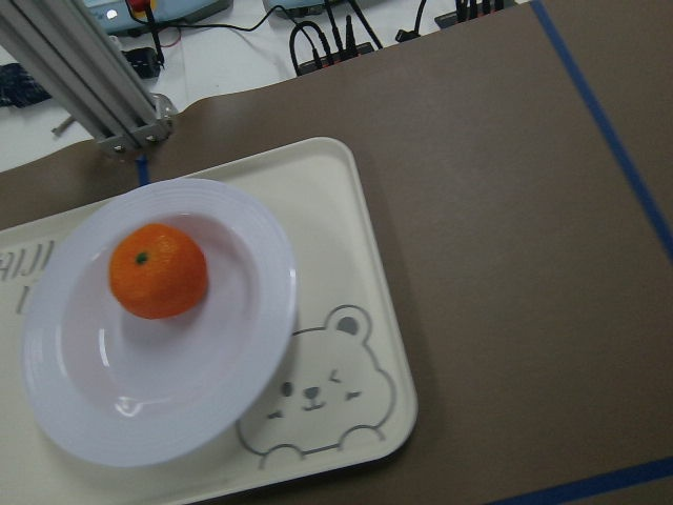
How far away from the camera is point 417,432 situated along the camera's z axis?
330 millimetres

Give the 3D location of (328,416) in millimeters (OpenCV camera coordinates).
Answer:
(-6, 116, 343)

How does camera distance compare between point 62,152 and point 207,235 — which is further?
point 62,152

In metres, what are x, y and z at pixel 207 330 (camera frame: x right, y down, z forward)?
(-0.104, 0.064, 0.388)

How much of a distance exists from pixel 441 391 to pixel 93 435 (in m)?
0.259

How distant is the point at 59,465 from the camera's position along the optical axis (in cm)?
36.3

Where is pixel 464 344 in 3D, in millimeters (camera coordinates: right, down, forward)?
(90, 67, 348)

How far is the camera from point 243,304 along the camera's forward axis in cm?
39.1

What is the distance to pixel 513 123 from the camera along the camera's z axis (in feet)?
1.355

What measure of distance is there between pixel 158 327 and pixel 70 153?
0.224 meters

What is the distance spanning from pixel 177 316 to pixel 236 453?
4.75 inches

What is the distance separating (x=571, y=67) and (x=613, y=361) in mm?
255

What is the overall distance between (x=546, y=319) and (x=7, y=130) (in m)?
0.743

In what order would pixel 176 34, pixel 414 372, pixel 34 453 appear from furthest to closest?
1. pixel 176 34
2. pixel 34 453
3. pixel 414 372

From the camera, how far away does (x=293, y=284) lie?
370 mm

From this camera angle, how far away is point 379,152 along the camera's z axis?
0.427 meters

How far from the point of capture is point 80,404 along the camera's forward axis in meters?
0.377

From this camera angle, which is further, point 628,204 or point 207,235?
point 207,235

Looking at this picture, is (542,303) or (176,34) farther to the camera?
(176,34)

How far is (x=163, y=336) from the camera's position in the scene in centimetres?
39.3

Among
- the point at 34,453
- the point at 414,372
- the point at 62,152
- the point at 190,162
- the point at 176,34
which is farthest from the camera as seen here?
the point at 176,34

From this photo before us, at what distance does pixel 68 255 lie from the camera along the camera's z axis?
0.423 m

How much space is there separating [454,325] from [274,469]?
161mm
